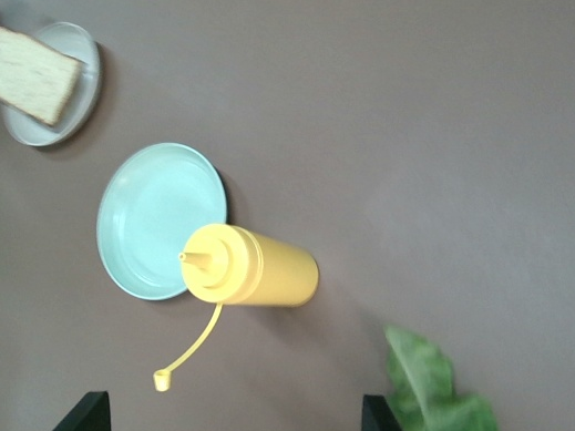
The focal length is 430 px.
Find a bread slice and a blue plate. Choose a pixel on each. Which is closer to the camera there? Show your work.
Bread slice: pixel (33, 78), depth: about 65.2 cm
Blue plate: pixel (166, 192), depth: about 55.7 cm
Depths: 55.7 < 65.2
Answer: blue plate
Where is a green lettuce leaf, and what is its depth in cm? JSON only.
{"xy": [437, 418], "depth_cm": 37.8}
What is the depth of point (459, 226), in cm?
41.2
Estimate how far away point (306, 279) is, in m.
0.43
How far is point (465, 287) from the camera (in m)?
0.40
